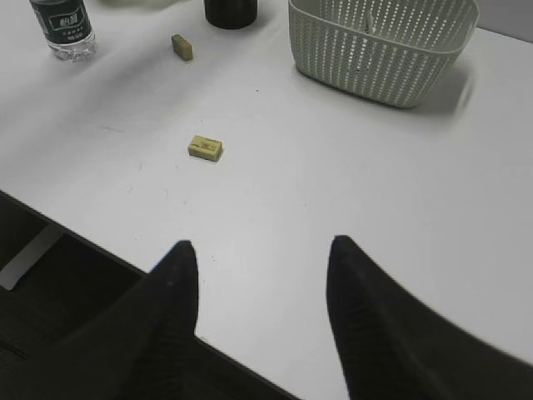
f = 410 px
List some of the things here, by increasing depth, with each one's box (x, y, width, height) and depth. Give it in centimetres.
gray plastic basket: [289, 0, 190, 108], 43.6 cm
small yellow block: [188, 136, 34, 26], 43.7 cm
clear plastic bottle: [30, 0, 67, 62], 49.8 cm
small yellow block: [172, 34, 21, 28], 52.9 cm

